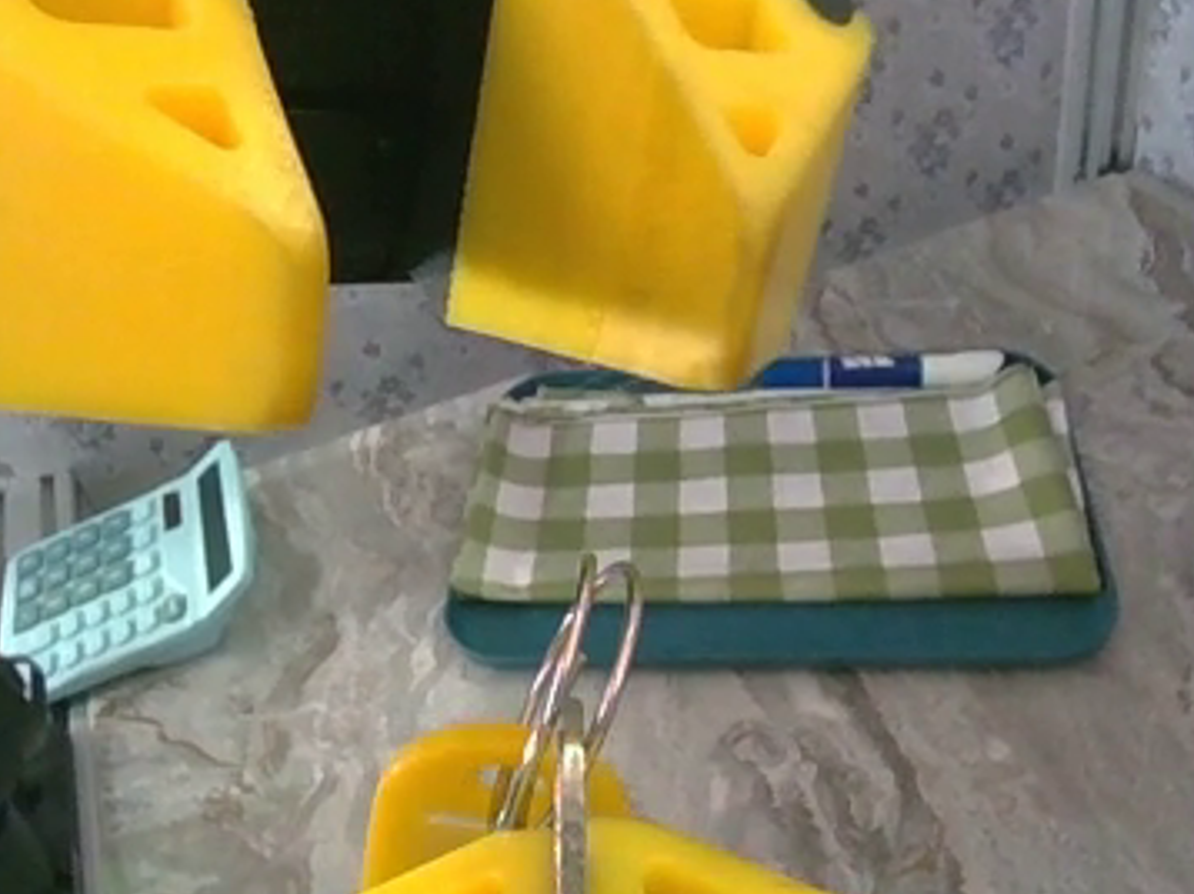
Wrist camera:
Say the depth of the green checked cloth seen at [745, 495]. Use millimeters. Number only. 666
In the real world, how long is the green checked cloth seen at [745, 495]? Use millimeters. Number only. 303
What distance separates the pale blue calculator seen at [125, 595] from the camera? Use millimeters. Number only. 659
